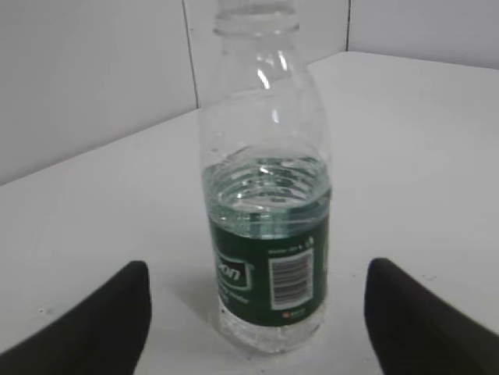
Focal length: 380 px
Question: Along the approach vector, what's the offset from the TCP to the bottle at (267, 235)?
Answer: About 3.9 cm, forward only.

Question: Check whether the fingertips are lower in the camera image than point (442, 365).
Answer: No.

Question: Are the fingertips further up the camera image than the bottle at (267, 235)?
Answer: No.

